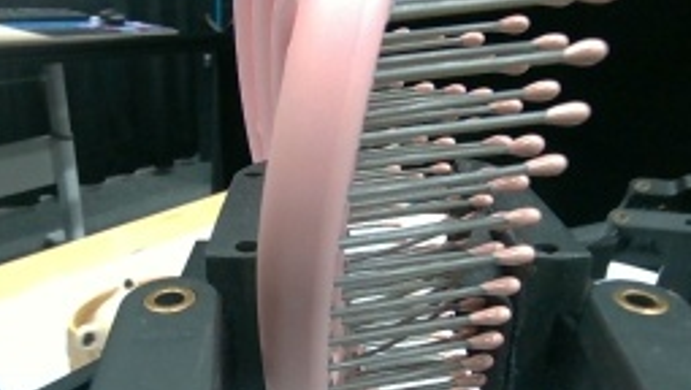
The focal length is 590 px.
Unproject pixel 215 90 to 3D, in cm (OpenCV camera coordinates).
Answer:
(-36.7, -29.1, 167.2)

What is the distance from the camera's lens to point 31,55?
1130mm

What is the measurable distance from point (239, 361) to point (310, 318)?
0.86 inches

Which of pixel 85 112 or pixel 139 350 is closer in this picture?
pixel 139 350

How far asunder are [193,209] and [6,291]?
0.762 feet

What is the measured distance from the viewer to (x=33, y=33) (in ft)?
4.238

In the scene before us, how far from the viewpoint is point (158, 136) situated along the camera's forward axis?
8.356ft

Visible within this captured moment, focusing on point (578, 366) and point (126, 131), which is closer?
point (578, 366)

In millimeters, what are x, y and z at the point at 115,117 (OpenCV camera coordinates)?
(-921, -306, 2356)

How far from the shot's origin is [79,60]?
1.205 m

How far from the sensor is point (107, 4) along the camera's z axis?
2.097 m

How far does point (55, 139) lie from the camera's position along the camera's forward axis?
1.727 meters

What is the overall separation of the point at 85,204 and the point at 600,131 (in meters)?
1.858

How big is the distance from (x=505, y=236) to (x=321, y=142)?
0.129 ft

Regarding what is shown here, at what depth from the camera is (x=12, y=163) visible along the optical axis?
1.711 metres

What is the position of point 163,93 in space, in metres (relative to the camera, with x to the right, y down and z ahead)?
(-0.766, -0.425, 2.498)

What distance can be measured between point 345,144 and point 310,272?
1.5 centimetres

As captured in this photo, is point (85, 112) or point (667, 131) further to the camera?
point (85, 112)

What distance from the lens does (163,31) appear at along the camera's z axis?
1442 mm

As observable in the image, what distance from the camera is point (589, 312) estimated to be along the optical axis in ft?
0.255

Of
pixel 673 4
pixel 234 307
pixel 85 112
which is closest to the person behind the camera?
pixel 234 307

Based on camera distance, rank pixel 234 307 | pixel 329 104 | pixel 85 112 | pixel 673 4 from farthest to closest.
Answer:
pixel 85 112
pixel 673 4
pixel 234 307
pixel 329 104
